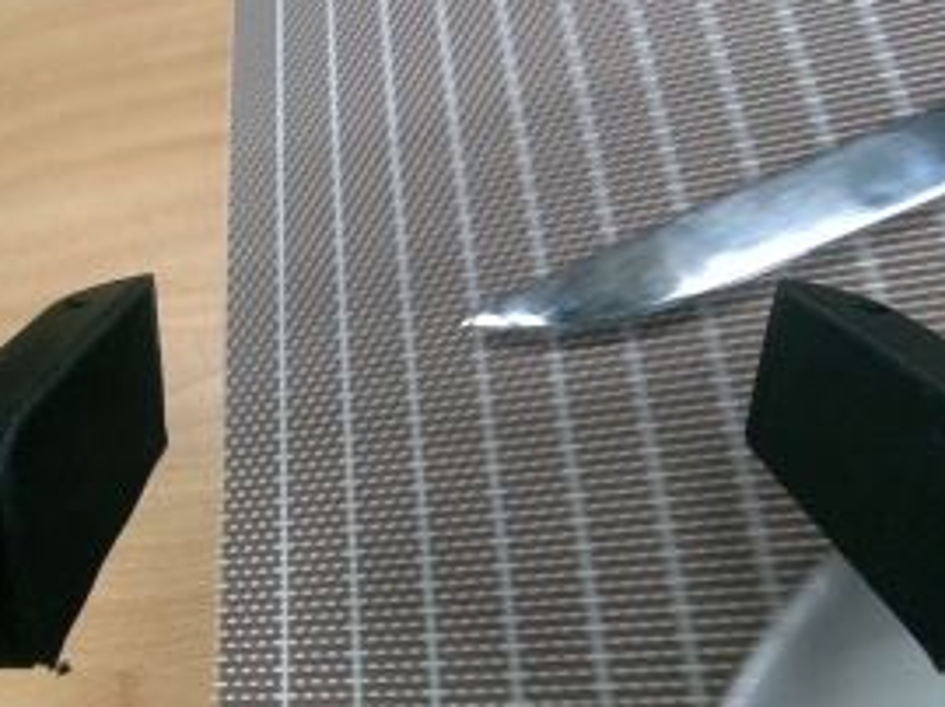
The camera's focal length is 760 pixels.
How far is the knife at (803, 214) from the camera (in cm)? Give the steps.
Actual span ≈ 1.4 cm
Opposite edges: (787, 174), (818, 248)
Span in the image = √((818 − 787)² + (248 − 174)²) = 80 px
Depth = focal length × actual span ÷ span in the image = 760 × 1.4 ÷ 80 = 13.3 cm
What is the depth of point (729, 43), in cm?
14.2
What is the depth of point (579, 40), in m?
0.152
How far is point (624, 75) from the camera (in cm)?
14.6
